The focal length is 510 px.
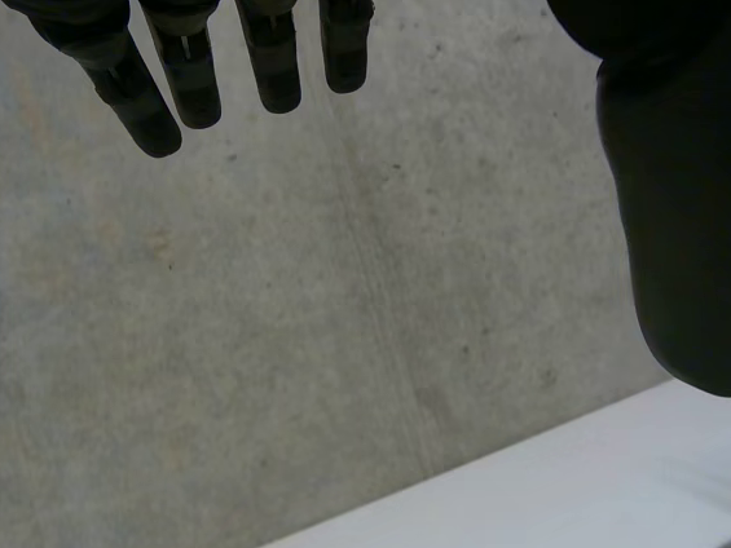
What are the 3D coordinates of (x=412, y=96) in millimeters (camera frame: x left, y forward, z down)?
(-65, 714, -248)

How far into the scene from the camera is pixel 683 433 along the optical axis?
61.8 cm

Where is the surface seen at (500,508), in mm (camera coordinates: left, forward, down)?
(-154, 573, 270)

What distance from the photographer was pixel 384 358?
2.256 ft

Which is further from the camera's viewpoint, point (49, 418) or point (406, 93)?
point (406, 93)

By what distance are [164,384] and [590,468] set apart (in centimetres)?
52.9

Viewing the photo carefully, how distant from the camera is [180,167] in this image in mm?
640

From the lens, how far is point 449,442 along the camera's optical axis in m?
0.70

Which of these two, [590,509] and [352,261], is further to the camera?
[352,261]

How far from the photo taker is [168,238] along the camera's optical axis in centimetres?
63.3

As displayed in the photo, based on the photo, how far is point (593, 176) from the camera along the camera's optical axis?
30.48 inches

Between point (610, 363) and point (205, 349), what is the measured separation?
0.59 m

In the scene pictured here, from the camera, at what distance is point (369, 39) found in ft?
2.31

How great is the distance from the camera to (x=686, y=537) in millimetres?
448

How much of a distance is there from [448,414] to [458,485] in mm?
95

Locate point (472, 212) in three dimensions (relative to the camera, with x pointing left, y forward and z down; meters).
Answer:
(-0.152, 0.726, -0.087)

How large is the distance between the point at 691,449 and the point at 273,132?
64.0 cm

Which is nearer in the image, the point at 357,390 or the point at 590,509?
the point at 590,509

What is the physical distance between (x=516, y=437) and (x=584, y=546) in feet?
0.82

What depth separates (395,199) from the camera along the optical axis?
0.70 meters

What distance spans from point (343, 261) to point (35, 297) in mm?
376
